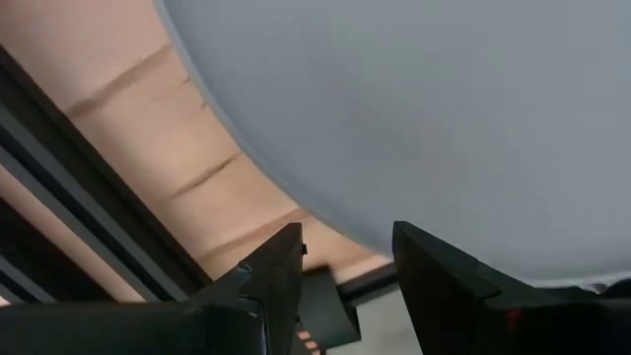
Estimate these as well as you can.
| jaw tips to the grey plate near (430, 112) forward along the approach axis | 0.044 m. |
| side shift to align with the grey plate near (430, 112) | Right: 0.038 m. |
